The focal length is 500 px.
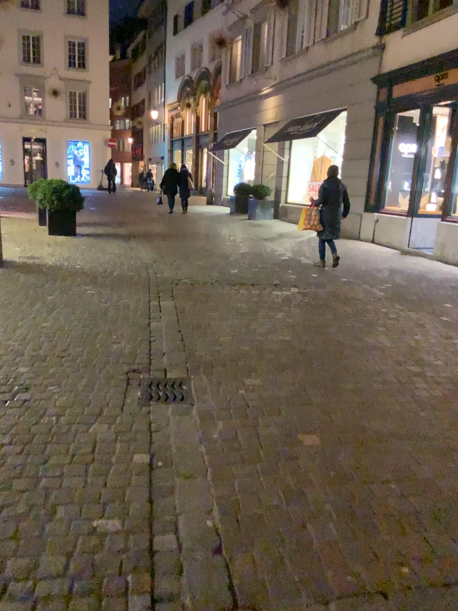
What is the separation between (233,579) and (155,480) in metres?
0.66

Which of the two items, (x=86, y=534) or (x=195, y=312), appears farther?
(x=195, y=312)

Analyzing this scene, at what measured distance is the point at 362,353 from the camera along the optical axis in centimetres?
399

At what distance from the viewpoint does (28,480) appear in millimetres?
2182

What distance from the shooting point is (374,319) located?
4926 mm

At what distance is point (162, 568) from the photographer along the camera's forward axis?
69.6 inches

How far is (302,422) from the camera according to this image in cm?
282

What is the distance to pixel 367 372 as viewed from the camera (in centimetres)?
361

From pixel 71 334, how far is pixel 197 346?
1016mm

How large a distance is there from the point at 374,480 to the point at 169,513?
952 millimetres

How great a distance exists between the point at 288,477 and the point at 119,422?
0.98 m

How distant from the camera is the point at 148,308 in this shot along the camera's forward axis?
16.2ft

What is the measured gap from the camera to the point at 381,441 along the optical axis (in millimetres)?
2660

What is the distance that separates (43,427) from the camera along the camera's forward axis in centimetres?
263

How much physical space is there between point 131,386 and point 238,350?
1.02 m

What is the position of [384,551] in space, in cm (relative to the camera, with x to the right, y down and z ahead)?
(58, 94, 188)

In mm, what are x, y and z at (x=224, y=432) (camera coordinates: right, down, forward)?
(-21, 712, 2697)

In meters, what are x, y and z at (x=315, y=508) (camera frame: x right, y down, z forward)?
(0.36, 0.87, 2.10)

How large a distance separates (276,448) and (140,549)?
2.99 feet
